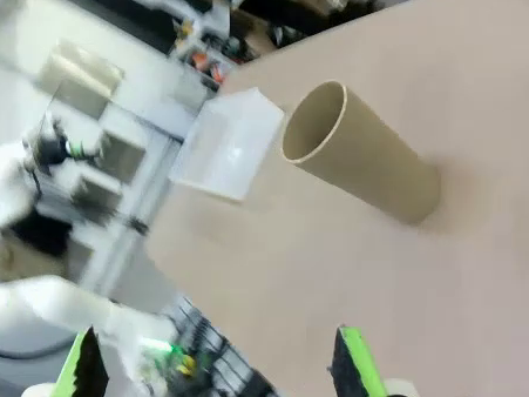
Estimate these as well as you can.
- Looking at the cup, how wide is it? No need to be exact. Tell me briefly.
- 0.07 m
- Of the two, the basket and the cup, which is closest to the camera? Tell me briefly.
- the cup
